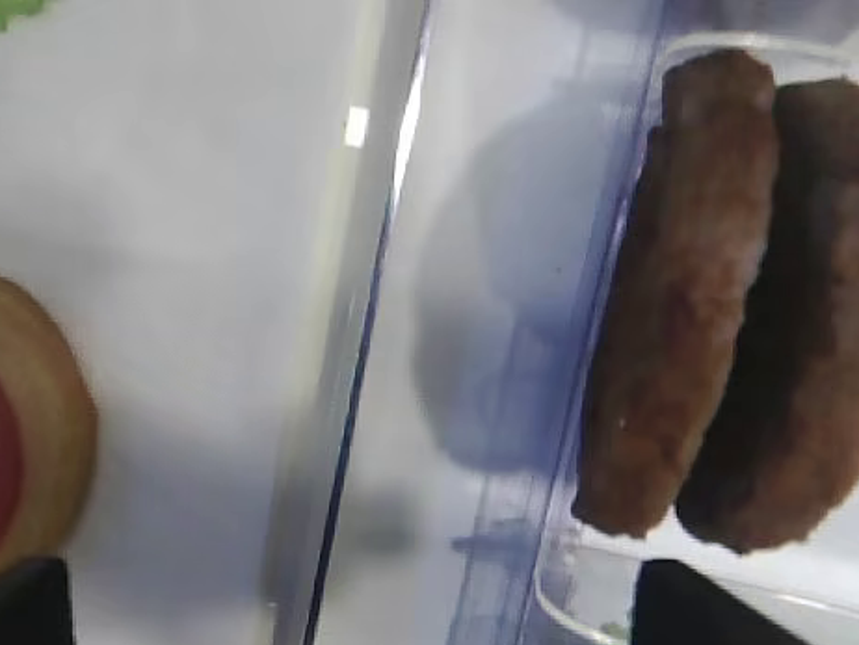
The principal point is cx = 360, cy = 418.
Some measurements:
Query: What is the vector from the point where the gripper's fingertips close together to the meat patty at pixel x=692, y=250? Camera axes: x forward, y right, z up. Unit: mm.
Result: 18, 52, 51
